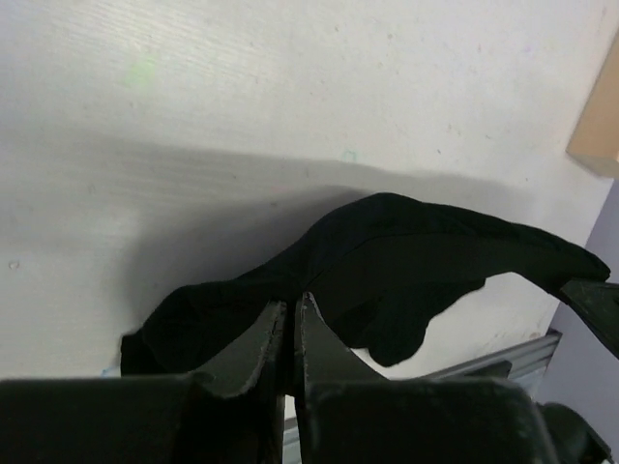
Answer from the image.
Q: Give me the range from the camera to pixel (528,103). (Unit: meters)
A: ~0.373 meters
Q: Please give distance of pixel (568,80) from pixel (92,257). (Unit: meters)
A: ~0.476 meters
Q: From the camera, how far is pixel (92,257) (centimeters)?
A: ~18.7 centimeters
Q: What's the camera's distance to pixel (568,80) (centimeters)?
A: ~40.3 centimeters
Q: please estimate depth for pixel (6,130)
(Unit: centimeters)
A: ~15.2 centimeters
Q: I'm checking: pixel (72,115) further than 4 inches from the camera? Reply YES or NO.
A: YES
